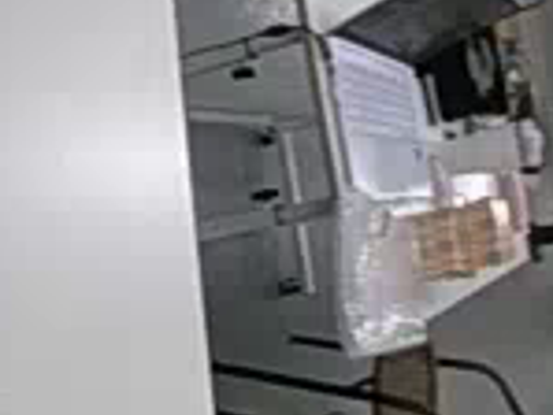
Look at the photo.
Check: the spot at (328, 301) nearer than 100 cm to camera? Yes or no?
No.
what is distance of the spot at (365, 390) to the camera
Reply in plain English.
It's roughly 176 cm from the lens.
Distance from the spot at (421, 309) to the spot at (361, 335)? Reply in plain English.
That's roughly 25 cm.
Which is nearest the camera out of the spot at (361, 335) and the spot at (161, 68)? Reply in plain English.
The spot at (161, 68) is nearer.
